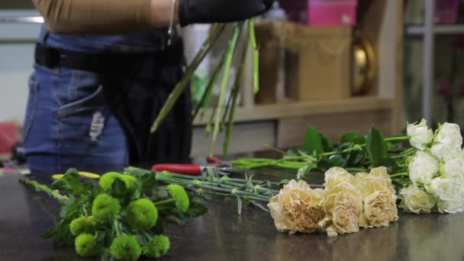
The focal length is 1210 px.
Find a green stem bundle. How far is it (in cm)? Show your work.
Position in the image: (188, 75)
Opposite edges: (151, 132), (220, 24)
Size in pixels = sqrt((220 - 151)**2 + (132 - 24)**2) = 128 px
Real size ~ 25.9 cm
Depth = focal length * real size / size in pixels = 1210 * 25.9 / 128 = 244.8 cm
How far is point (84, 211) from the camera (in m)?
1.68
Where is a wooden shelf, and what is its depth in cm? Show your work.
Position in the image: (305, 108)
Opposite edges: (194, 122), (392, 101)
Size in pixels = sqrt((392 - 194)**2 + (122 - 101)**2) = 199 px
Real size ~ 61.7 cm
Depth = focal length * real size / size in pixels = 1210 * 61.7 / 199 = 375.2 cm
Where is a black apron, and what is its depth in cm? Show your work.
Position in the image: (139, 97)
Opposite edges: (37, 45), (191, 146)
Size in pixels = sqrt((191 - 37)**2 + (146 - 45)**2) = 184 px
Real size ~ 38.8 cm
Depth = focal length * real size / size in pixels = 1210 * 38.8 / 184 = 255.2 cm
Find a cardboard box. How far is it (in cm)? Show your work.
Position in the image: (317, 62)
Opposite edges: (311, 27), (323, 99)
Size in pixels = sqrt((323 - 311)**2 + (99 - 27)**2) = 73 px
Real size ~ 23.2 cm
Depth = focal length * real size / size in pixels = 1210 * 23.2 / 73 = 384.5 cm
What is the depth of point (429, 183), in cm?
185.4
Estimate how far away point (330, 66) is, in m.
3.87
